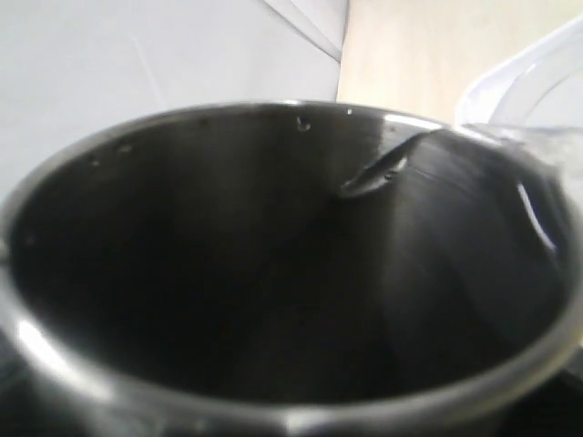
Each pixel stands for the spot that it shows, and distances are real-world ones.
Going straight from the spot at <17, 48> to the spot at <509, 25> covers 44.8 centimetres.
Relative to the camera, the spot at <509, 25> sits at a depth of 40.9 centimetres.
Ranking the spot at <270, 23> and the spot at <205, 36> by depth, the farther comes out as the spot at <270, 23>.
